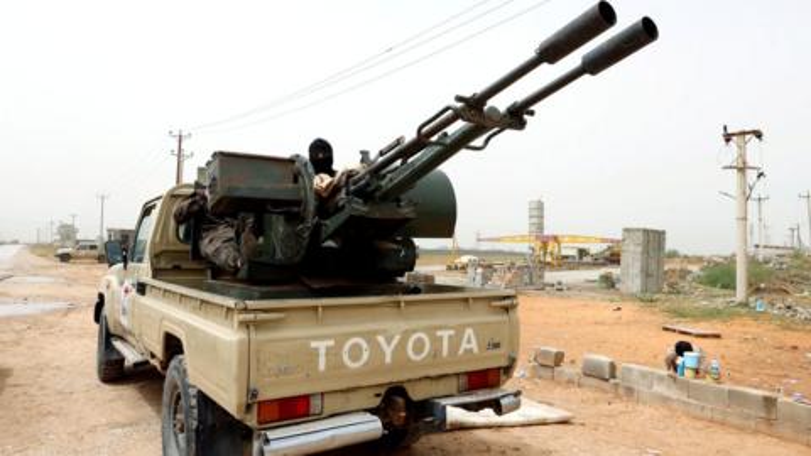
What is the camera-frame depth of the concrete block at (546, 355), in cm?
744.1
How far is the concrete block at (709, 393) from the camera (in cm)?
580.1
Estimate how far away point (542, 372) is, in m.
7.514
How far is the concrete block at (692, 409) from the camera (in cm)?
589.5
